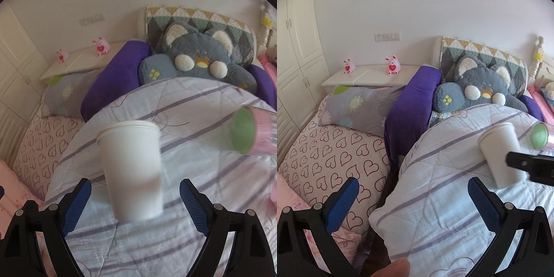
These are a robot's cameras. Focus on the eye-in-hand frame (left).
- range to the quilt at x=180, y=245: 11.6cm
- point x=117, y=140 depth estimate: 12.3cm
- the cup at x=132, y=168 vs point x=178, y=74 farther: Point x=178, y=74
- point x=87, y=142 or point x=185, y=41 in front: Point x=87, y=142
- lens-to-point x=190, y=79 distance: 23.1cm
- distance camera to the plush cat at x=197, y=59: 52.2cm
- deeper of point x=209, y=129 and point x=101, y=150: Point x=209, y=129
